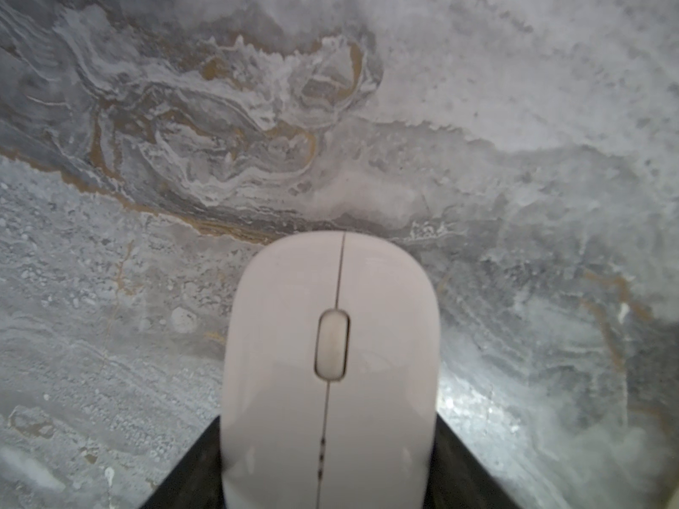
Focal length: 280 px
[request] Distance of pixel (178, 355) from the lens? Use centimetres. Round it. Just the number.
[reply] 11
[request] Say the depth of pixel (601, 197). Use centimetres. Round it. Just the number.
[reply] 10
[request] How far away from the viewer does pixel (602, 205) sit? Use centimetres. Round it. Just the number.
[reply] 10
